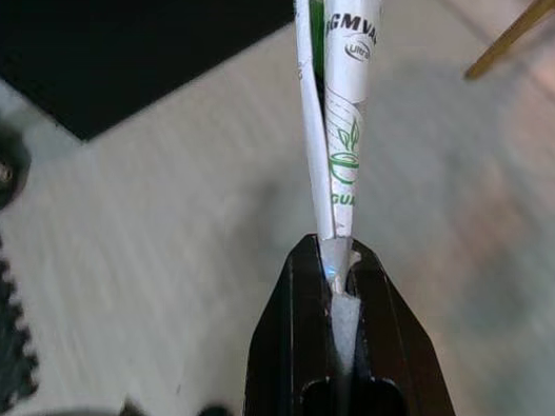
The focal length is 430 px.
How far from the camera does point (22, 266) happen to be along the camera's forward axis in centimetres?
81.5

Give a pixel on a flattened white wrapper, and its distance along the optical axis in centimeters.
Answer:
(337, 103), 7.9 centimeters

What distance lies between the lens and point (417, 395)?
6.4 centimetres

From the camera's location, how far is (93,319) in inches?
29.43

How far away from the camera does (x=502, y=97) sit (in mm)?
760

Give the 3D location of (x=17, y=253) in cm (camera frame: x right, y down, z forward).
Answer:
(-49.3, 8.5, 82.9)

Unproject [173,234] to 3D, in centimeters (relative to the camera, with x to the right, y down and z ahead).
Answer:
(-18.5, 4.6, 76.9)

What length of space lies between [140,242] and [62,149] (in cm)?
29.0

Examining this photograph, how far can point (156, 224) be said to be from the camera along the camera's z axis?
783 millimetres

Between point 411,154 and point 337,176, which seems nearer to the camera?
point 337,176

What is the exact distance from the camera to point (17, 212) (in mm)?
860

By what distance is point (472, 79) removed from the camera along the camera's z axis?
78.2 centimetres

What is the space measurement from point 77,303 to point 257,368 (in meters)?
0.791

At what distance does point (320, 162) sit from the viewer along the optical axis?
0.258ft

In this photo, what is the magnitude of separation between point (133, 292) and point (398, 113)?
0.571 m

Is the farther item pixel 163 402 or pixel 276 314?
pixel 163 402

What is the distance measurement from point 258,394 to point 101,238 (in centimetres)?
80.0
